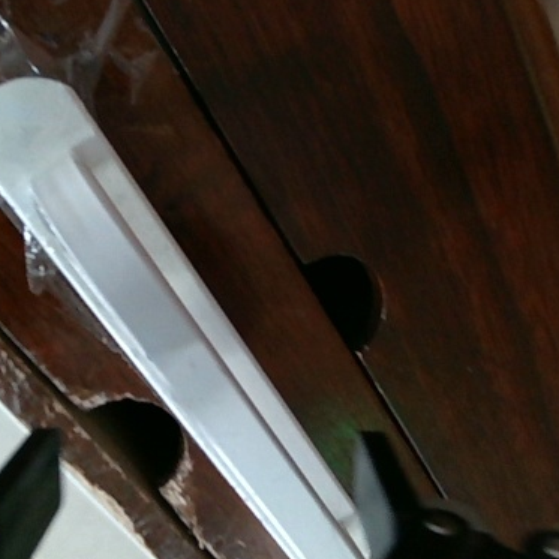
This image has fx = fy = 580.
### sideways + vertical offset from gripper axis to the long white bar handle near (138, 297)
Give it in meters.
0.018 meters to the left / 0.033 meters up.

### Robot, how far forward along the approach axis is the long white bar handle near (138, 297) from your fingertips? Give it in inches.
0.2 inches.

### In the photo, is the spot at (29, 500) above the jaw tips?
No.

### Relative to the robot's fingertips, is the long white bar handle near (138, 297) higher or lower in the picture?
Higher.

